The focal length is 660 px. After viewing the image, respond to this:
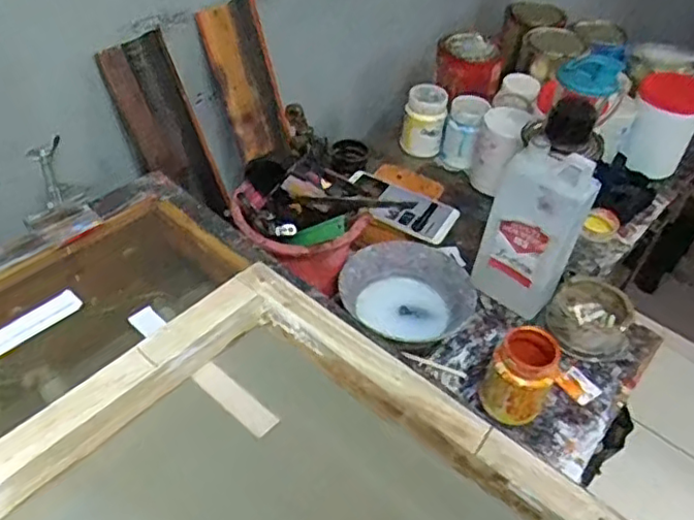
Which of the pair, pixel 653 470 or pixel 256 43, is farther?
pixel 653 470

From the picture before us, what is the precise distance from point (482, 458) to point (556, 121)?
0.547 m

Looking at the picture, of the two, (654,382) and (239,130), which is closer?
(239,130)

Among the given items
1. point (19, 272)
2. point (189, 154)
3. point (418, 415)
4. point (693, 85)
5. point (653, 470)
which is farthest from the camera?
point (653, 470)

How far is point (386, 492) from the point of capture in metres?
0.492

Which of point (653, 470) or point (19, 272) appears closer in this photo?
point (19, 272)

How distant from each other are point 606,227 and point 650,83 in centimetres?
28.3

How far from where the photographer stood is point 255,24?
86.2cm

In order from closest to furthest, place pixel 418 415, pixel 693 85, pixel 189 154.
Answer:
1. pixel 418 415
2. pixel 189 154
3. pixel 693 85

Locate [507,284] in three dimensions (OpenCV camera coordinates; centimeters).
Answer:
(19.8, 3.0, 81.0)

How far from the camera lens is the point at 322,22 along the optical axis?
1.028m

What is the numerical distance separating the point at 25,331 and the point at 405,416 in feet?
1.085

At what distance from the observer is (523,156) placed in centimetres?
71.4

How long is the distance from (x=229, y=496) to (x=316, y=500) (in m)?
0.063

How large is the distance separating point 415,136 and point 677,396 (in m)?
1.112

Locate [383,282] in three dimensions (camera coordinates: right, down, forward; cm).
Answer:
(4.6, 2.8, 82.0)

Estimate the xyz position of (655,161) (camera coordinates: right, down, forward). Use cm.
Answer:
(47.7, -15.3, 101.8)

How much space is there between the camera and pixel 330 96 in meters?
1.087

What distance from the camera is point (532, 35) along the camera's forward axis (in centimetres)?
109.6

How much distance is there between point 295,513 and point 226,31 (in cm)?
58.3

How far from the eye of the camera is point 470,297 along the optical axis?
2.538 feet

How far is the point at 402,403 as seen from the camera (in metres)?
0.508

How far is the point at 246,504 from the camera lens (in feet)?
1.564
